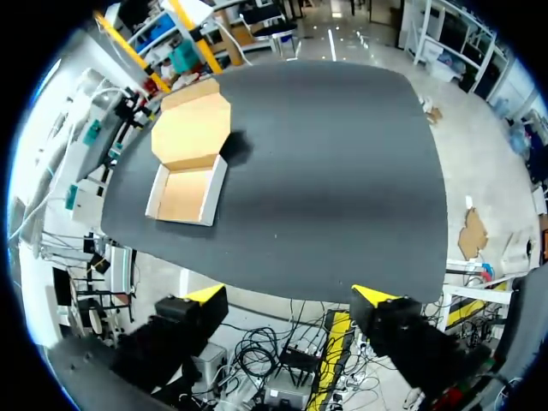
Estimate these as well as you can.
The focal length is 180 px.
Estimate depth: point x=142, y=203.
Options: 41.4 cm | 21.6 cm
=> 41.4 cm
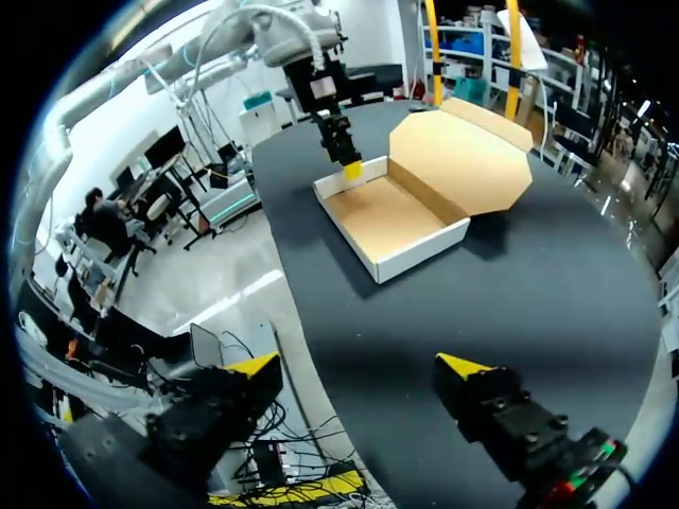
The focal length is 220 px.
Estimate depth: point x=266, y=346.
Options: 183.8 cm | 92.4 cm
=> 92.4 cm
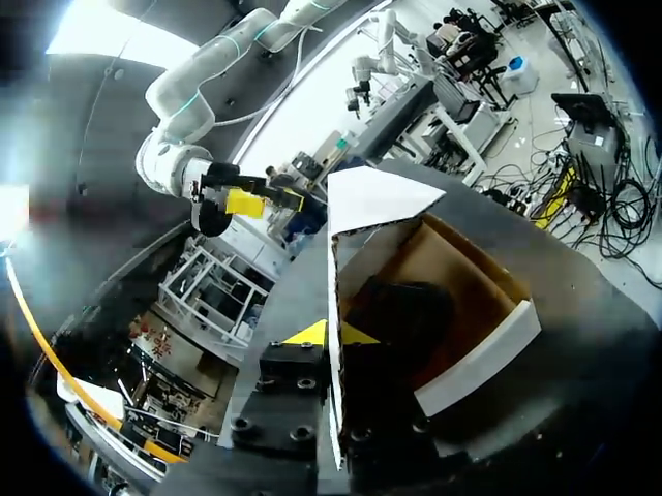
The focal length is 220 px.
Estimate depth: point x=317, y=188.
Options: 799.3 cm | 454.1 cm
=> 454.1 cm
